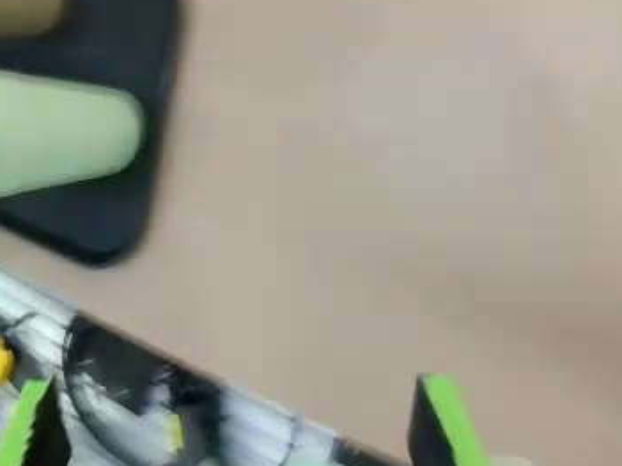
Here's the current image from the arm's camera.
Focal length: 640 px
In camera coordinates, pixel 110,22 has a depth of 491 millimeters.
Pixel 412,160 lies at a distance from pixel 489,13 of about 106 millimeters.
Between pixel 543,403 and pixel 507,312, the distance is 64 millimeters.
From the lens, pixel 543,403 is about 388 millimeters away.
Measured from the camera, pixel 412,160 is 408 millimeters away.
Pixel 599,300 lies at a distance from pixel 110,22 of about 420 millimeters.
